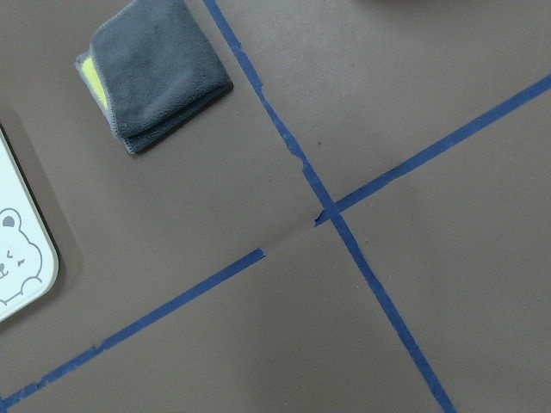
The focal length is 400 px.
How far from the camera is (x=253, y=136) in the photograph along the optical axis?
1.206 feet

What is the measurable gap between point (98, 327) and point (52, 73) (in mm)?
269

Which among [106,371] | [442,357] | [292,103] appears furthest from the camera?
[106,371]

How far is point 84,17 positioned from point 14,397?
40.2 cm

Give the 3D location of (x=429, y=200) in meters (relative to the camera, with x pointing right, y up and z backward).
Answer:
(0.127, 0.004, -0.331)

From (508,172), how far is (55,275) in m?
0.425

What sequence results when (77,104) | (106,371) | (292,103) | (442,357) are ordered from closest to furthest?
(442,357) < (292,103) < (106,371) < (77,104)

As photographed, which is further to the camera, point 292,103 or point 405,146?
point 292,103

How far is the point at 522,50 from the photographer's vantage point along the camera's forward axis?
322 mm

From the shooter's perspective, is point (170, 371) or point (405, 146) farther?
point (170, 371)

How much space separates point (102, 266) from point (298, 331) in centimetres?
20.3

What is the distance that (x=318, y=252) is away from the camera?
1.143 ft

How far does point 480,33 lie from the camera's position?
33.0 cm

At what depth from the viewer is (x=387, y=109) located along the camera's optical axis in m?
0.342

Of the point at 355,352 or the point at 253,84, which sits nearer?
the point at 355,352

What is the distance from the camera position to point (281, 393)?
1.142 feet

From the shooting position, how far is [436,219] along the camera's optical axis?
0.329 meters

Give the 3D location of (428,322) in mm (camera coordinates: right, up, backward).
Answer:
(124, -96, -325)

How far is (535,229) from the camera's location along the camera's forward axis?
313mm

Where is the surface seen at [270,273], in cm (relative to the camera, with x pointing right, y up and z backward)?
(-0.5, -6.1, -35.6)

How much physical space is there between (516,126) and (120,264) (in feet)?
1.224

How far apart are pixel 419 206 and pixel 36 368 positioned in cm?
40.6

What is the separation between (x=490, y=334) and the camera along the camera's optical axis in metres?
0.315
